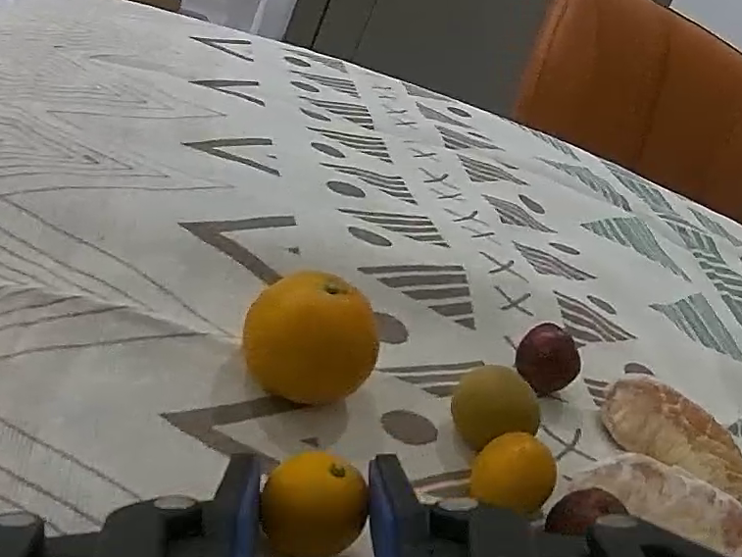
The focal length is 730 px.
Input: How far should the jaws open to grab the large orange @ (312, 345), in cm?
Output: 3.7 cm.
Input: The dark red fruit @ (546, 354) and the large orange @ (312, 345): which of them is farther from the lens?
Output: The dark red fruit.
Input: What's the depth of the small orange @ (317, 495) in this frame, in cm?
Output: 13.1 cm.
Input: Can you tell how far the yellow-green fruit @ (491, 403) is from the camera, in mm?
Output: 206 mm.
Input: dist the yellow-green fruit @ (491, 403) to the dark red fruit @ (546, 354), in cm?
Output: 4.9 cm.
